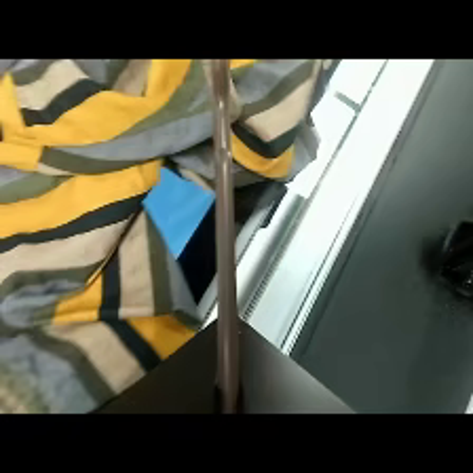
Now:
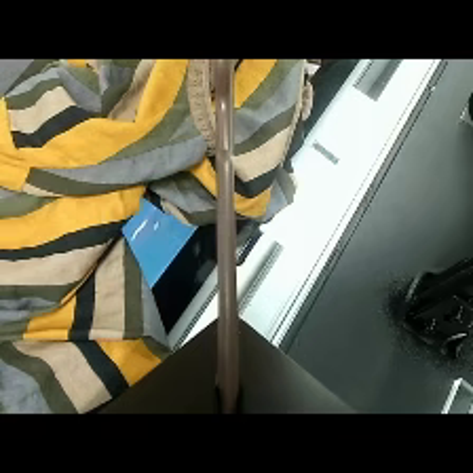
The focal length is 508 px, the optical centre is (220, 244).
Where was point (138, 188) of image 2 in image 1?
[157, 162]
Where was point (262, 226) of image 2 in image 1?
[287, 184]
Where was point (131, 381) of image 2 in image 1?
[164, 356]
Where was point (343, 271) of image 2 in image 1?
[374, 228]
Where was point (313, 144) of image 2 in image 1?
[336, 94]
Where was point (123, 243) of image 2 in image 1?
[144, 217]
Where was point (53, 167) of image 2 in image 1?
[66, 145]
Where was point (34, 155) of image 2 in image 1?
[46, 133]
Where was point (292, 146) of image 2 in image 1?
[314, 99]
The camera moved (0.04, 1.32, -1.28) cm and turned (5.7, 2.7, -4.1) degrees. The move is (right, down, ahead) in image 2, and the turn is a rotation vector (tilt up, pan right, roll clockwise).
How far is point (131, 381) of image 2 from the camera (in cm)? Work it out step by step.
Same point in image 1: (164, 356)
Lens distortion: small
Corrected for the turn = (164, 356) rotated by (-5.7, -2.7, 4.1) degrees = (128, 406)
Parallax in y = 406 - 381 = 25 px
Pixels from centre = 406 - 244 = 162 px
Depth = (focal length * move down - pixels from centre * move ahead) / parallax = (508 * 1.32 - 162 * (-1.28)) / 25 = (670.56 - (-207.36)) / 25 = 877.92 / 25 = 35.1 cm
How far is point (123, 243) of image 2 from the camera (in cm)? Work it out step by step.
Same point in image 1: (144, 217)
Lens distortion: small
Corrected for the turn = (144, 217) rotated by (-5.7, -2.7, 4.1) degrees = (120, 261)
Parallax in y = 261 - 243 = 18 px
Pixels from centre = 261 - 244 = 17 px
Depth = (focal length * move down - pixels from centre * move ahead) / parallax = (508 * 1.32 - 17 * (-1.28)) / 18 = (670.56 - (-21.76)) / 18 = 692.32 / 18 = 38.5 cm
